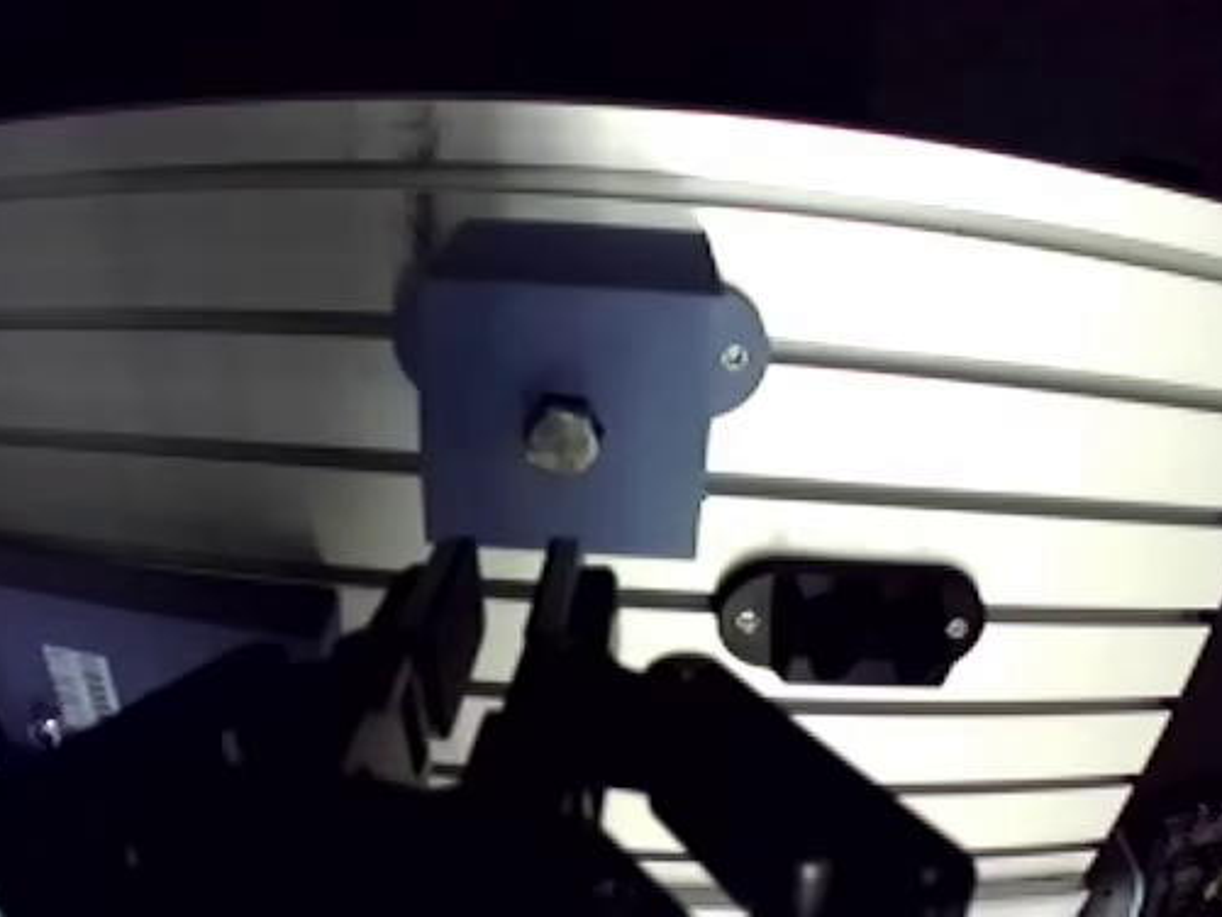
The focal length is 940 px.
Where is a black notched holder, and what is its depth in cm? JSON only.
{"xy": [847, 623], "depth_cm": 32.9}
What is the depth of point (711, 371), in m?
0.228
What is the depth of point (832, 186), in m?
0.275
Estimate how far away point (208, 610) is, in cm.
31.4
